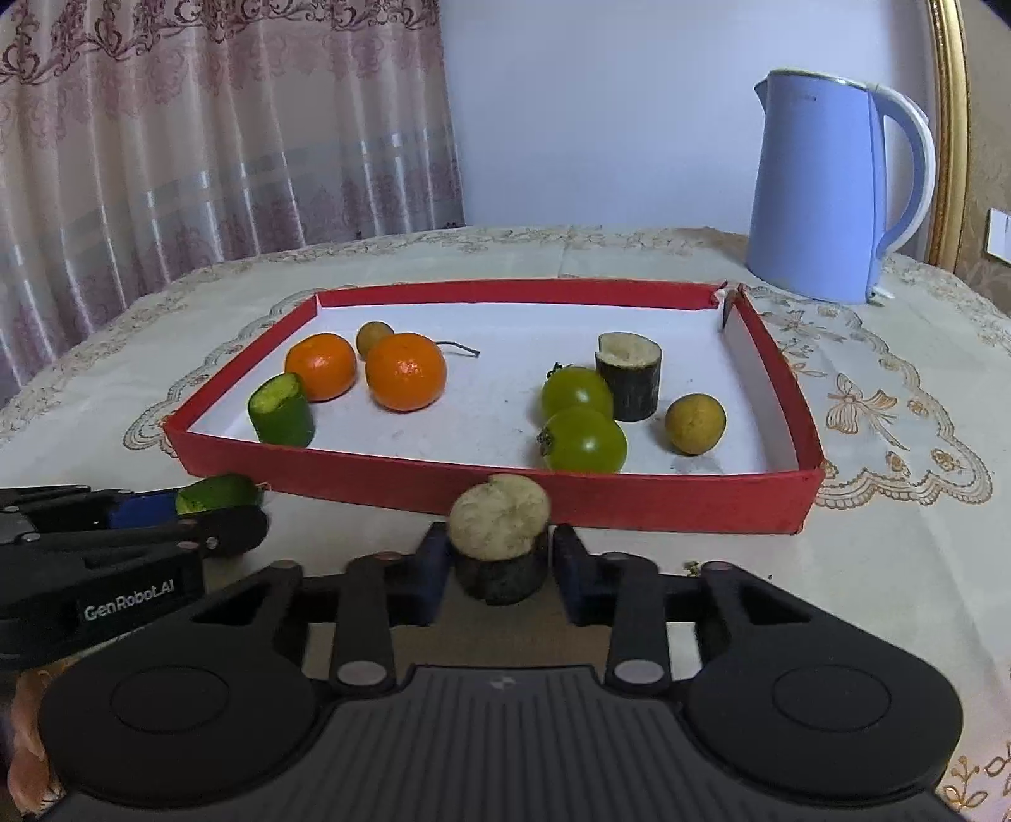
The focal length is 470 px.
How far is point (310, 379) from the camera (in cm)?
26.2
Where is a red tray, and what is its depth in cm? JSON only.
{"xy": [756, 484], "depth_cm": 14.9}
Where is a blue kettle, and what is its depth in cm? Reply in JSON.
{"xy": [819, 241], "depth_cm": 35.6}
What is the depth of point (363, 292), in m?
0.352
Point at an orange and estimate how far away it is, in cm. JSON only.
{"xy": [405, 367], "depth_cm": 24.2}
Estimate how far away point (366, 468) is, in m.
0.181
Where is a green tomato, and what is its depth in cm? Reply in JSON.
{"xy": [581, 441], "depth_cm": 18.4}
